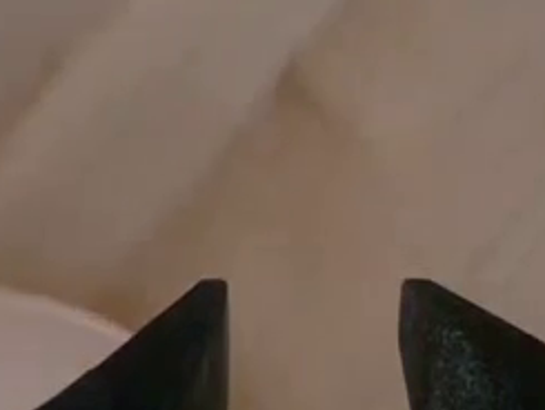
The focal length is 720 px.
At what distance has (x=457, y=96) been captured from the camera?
213mm

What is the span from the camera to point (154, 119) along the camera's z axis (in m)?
0.198

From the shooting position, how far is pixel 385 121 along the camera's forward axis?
0.690 ft

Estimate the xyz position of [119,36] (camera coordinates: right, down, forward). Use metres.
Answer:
(-0.042, -0.046, 0.194)

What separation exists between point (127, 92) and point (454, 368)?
137mm

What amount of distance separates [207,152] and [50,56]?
50mm

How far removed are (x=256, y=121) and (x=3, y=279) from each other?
8.3 cm

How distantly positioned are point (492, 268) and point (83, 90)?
0.434ft

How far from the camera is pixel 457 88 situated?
0.699ft

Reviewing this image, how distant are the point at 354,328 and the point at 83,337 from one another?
7.9 centimetres

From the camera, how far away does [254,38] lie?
0.658 ft

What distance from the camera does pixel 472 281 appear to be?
0.222m

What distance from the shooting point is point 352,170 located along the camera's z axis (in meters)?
0.210

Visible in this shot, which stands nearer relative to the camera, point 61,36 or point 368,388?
point 61,36

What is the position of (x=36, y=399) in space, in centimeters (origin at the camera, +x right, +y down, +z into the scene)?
(-6.7, 5.5, 20.2)

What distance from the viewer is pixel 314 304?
0.701ft

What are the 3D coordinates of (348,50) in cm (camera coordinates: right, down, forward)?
(2.1, -4.4, 20.6)

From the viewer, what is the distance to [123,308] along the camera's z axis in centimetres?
20.4

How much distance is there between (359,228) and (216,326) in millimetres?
128
